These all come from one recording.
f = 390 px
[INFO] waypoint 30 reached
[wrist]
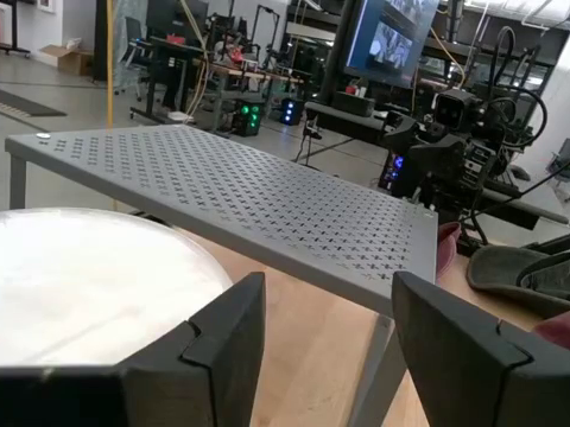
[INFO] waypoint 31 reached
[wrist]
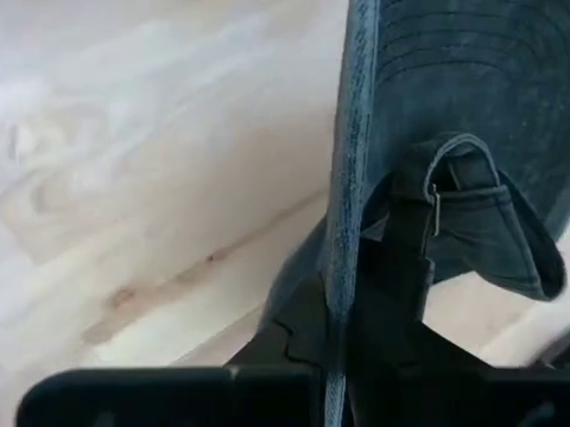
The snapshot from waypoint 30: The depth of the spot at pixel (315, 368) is 36 centimeters.
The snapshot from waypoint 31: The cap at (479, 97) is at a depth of 15 centimeters.
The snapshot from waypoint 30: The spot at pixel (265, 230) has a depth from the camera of 25 centimeters.
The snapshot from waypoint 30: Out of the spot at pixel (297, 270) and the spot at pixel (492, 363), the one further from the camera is the spot at pixel (297, 270).
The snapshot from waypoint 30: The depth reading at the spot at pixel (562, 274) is 61 centimeters.
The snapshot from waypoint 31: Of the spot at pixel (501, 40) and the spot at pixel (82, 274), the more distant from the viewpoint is the spot at pixel (82, 274).
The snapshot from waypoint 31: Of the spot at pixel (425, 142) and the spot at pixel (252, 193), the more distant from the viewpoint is the spot at pixel (252, 193).
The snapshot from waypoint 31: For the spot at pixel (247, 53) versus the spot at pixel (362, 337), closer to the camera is the spot at pixel (362, 337).
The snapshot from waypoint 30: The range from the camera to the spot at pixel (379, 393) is 23 centimeters.
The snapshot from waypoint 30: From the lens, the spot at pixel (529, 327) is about 50 centimeters away.
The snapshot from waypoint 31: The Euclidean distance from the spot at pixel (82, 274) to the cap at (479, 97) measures 23 centimeters.
